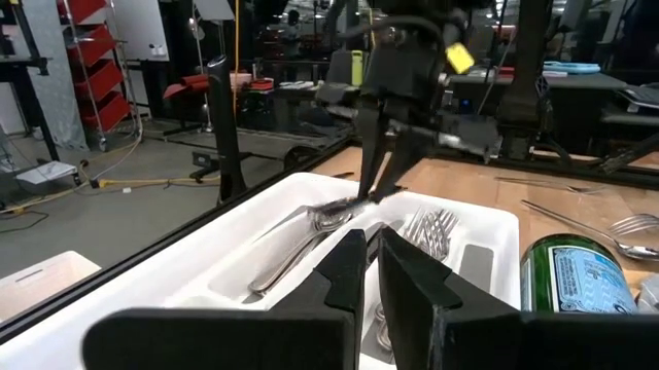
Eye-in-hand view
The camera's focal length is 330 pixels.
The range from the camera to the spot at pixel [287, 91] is 2.31 m.
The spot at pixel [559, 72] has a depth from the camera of 1.06 m.
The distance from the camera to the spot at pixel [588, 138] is 0.93 m.
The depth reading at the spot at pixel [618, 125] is 0.89 m.
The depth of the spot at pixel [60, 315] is 0.24 m.
